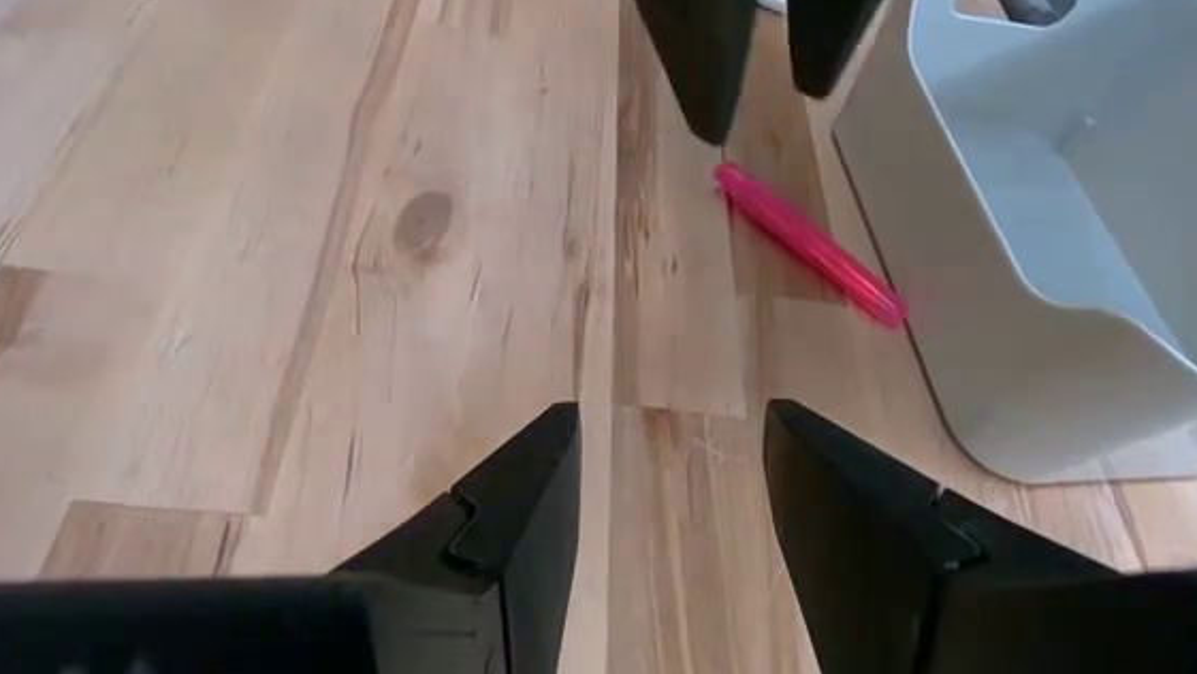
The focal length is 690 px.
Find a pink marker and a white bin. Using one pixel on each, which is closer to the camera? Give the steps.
Pink marker: pixel (779, 220), depth ≈ 26.0 cm
White bin: pixel (1063, 148), depth ≈ 33.0 cm
Depths: 26.0 < 33.0
Closer: pink marker
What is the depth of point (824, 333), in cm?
24.4
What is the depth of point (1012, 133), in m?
0.33
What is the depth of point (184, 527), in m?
0.17
